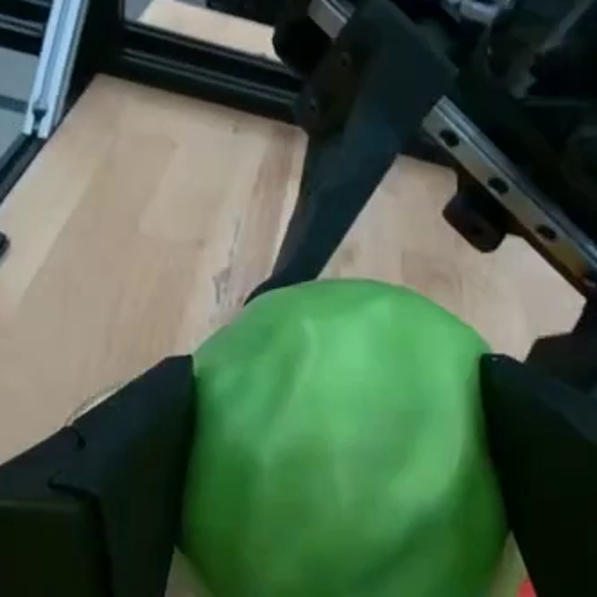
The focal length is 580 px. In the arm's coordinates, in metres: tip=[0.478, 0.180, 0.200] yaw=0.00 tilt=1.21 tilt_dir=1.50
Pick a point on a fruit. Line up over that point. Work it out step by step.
Fruit: at (219, 398)
Going straight down, the gripper lands at: (330, 375)
Offset right in the image ~ -0.021 m
Offset up in the image ~ -0.010 m
Image right, in the arm's axes = (cos(yaw), sin(yaw)) = (cos(0.00), sin(0.00)) = (1.000, 0.000)
Image up, in the arm's axes = (-sin(yaw), cos(yaw)) = (0.000, 1.000)
Move = offset right * image right + offset up * image up = -0.021 * (1.000, 0.000) + (-0.010) * (0.000, 1.000) = (-0.021, -0.010) m
Goal = tip + move = (0.478, 0.180) + (-0.021, -0.010) = (0.457, 0.170) m
Distance to move = sqrt((-0.021)**2 + (-0.010)**2) = 0.023 m
Lined up to begin with (within 0.02 m)? 0.023 >= 0.02, so no
